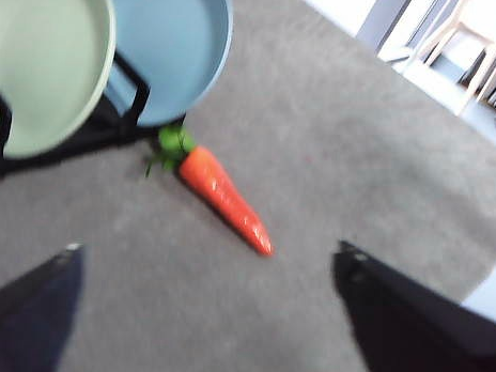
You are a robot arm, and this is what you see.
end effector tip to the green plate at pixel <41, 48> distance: 429 millimeters
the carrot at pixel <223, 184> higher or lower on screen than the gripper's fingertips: higher
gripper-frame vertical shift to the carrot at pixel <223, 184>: 138 millimeters down
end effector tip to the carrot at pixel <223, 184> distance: 398 millimeters
